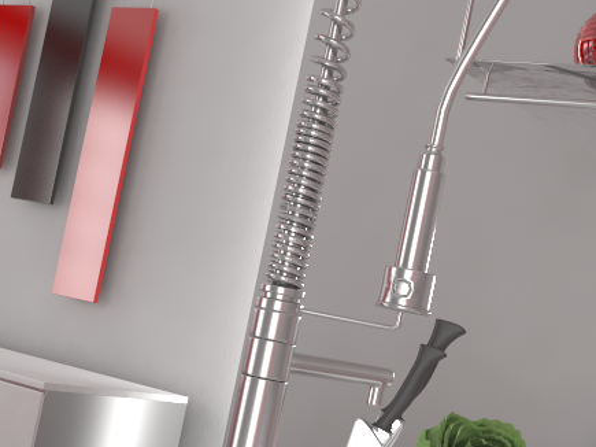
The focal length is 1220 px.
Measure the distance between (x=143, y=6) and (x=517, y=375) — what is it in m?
1.98

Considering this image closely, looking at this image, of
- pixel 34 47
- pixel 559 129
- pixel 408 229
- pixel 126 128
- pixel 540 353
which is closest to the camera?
pixel 408 229

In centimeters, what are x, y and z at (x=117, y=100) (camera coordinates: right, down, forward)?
(-61, -41, 411)

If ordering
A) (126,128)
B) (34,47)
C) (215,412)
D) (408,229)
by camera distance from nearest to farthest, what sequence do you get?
(408,229), (215,412), (126,128), (34,47)

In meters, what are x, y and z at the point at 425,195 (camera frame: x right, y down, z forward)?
(0.10, -0.02, 0.95)

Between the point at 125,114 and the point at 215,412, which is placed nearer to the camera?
the point at 215,412

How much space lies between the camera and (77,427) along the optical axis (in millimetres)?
3319

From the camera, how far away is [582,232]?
2945 millimetres

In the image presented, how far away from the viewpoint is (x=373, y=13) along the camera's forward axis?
341 centimetres

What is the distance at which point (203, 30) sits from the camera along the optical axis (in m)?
4.03

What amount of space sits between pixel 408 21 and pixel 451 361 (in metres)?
0.94

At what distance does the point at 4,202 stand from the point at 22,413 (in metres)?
1.37

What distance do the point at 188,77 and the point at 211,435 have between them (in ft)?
3.86

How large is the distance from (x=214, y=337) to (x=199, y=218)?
1.29 ft

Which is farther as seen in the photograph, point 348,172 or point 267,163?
point 267,163

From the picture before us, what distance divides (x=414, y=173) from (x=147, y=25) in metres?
3.24

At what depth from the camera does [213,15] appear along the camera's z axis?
13.2 ft

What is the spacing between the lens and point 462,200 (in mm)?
3143

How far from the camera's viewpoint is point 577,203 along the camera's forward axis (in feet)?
9.74

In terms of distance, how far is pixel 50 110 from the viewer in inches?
169

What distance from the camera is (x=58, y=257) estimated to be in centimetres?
421

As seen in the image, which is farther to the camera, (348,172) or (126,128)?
(126,128)

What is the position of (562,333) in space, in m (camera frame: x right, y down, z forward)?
(0.64, 0.27, 2.93)
